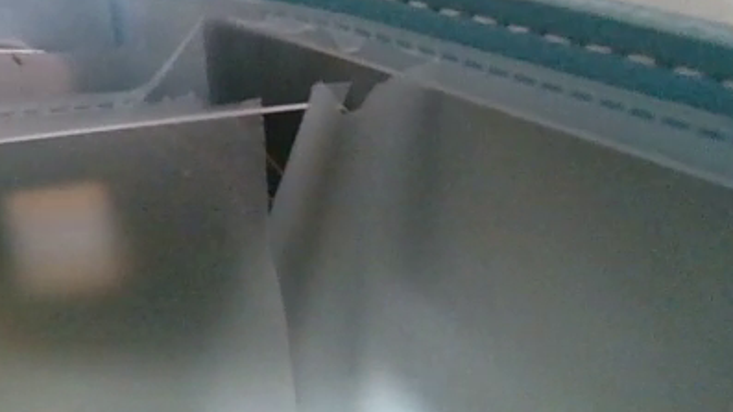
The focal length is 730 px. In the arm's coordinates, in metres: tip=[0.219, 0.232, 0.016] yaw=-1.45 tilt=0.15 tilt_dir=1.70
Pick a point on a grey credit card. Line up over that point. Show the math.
Grey credit card: at (47, 361)
Spot straight below the gripper: (273, 370)
Offset right in the image ≈ -0.029 m
Offset up in the image ≈ 0.002 m
Image right, in the arm's axes = (cos(yaw), sin(yaw)) = (cos(-1.45), sin(-1.45)) = (0.121, -0.993)
Image up, in the arm's axes = (-sin(yaw), cos(yaw)) = (0.993, 0.121)
Move = offset right × image right + offset up × image up = -0.029 × (0.121, -0.993) + 0.002 × (0.993, 0.121) = (-0.002, 0.029) m
Target = tip + move = (0.219, 0.232) + (-0.002, 0.029) = (0.217, 0.261) m
Length of the move = √((-0.002)² + 0.029²) = 0.029 m
Lined up before moving (within 0.02 m)? 0.029 ≥ 0.02, so no
